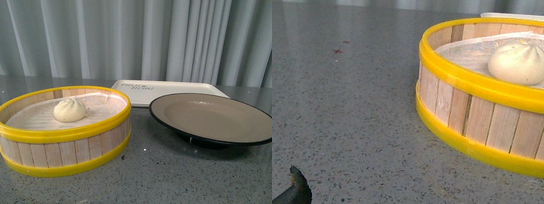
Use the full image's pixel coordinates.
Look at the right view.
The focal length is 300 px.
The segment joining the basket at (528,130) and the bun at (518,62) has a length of 10.7 cm.
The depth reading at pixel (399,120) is 28.4 cm.
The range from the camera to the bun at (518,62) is 29.3 cm.
